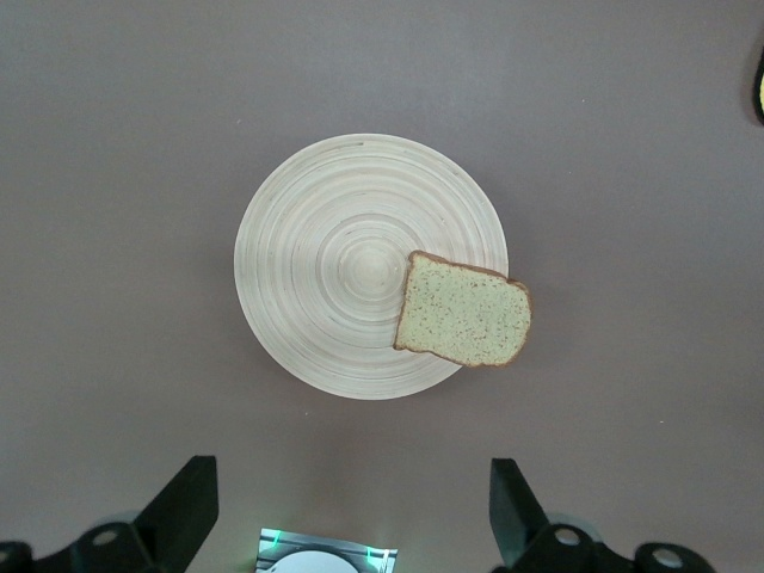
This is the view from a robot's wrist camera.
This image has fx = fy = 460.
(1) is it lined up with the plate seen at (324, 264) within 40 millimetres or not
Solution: no
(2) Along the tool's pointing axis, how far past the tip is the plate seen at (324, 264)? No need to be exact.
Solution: 15 inches
